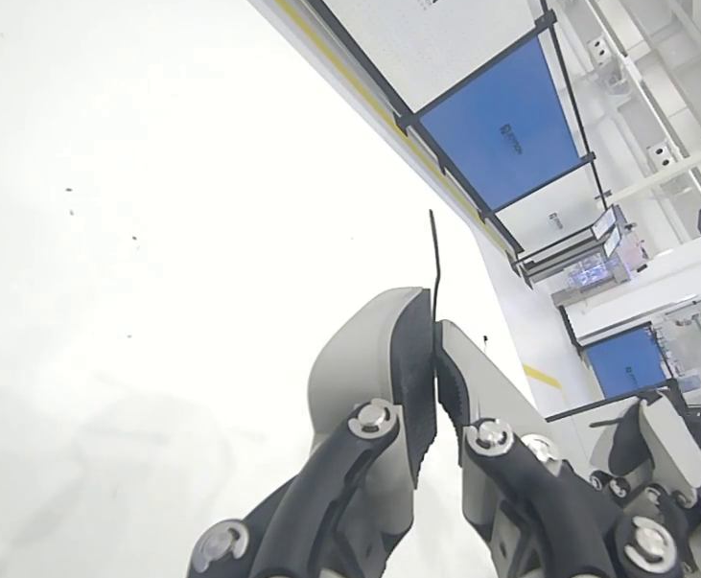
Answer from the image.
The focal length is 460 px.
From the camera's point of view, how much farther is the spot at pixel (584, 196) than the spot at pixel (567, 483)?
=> 3.5 metres.
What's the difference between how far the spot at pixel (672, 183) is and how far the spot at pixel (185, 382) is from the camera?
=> 3.9 metres.
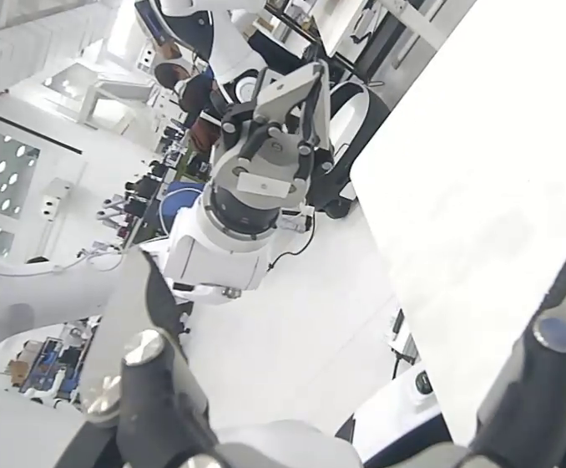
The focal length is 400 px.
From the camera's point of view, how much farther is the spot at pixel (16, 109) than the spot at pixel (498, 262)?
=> 5.0 metres.
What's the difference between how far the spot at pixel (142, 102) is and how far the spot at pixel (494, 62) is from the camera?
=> 5.1 metres.
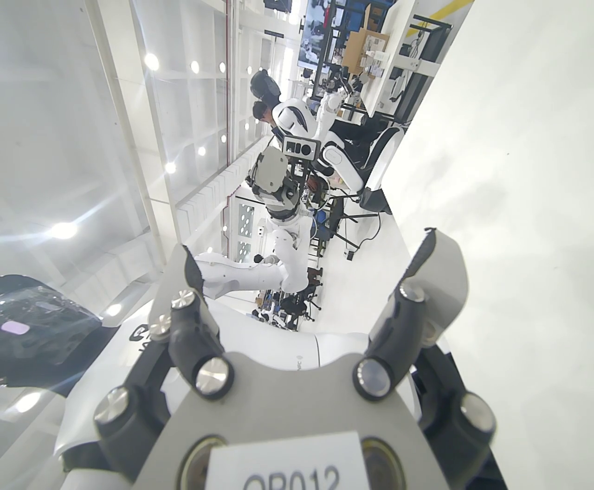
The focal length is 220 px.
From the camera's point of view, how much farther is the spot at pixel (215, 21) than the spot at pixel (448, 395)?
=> 4.1 metres.
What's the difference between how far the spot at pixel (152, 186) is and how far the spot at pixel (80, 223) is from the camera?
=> 0.7 metres.
